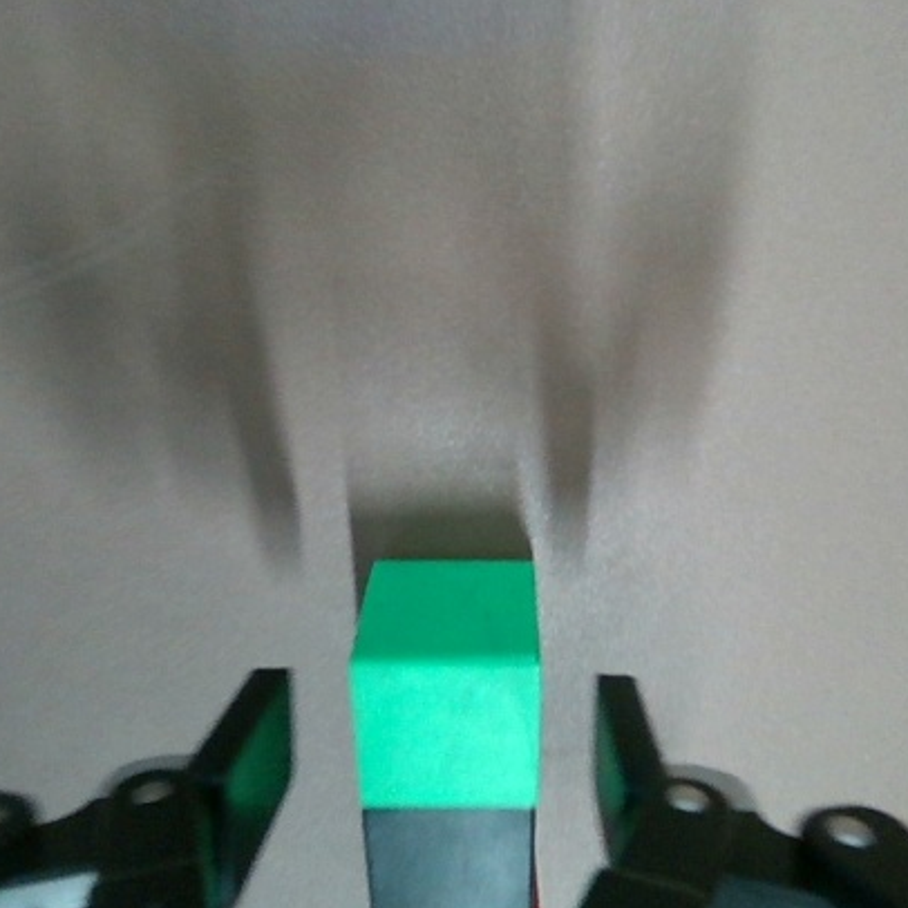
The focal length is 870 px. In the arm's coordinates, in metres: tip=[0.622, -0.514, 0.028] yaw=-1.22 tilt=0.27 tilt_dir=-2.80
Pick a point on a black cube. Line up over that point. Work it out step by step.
Black cube: pixel (443, 864)
Where the gripper would land: (442, 753)
Error right in the picture: about 0.000 m
Error up in the picture: about -0.014 m
Picture right, in the arm's axes = (cos(yaw), sin(yaw)) = (cos(-1.22), sin(-1.22)) = (0.344, -0.939)
Picture up, in the arm's axes = (-sin(yaw), cos(yaw)) = (0.939, 0.344)
Move = error right * picture right + error up * picture up = 0.000 * (0.344, -0.939) + (-0.014) * (0.939, 0.344) = (-0.013, -0.005) m
Target = tip + move = (0.622, -0.514) + (-0.013, -0.005) = (0.609, -0.519) m
Distance to move = sqrt((-0.013)^2 + (-0.005)^2) = 0.014 m
Lined up before the move (within 0.02 m)? 0.014 < 0.02, so yes
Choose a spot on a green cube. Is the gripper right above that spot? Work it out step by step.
Green cube: pixel (443, 681)
Where the gripper would land: (442, 753)
Error right in the picture: about 0.003 m
Error up in the picture: about 0.026 m
Picture right, in the arm's axes = (cos(yaw), sin(yaw)) = (cos(-1.22), sin(-1.22)) = (0.344, -0.939)
Picture up, in the arm's axes = (-sin(yaw), cos(yaw)) = (0.939, 0.344)
Move = error right * picture right + error up * picture up = 0.003 * (0.344, -0.939) + 0.026 * (0.939, 0.344) = (0.025, 0.006) m
Target = tip + move = (0.622, -0.514) + (0.025, 0.006) = (0.647, -0.508) m
Distance to move = sqrt(0.025^2 + 0.006^2) = 0.026 m
Lined up (within 0.02 m)? 0.026 >= 0.02, so no
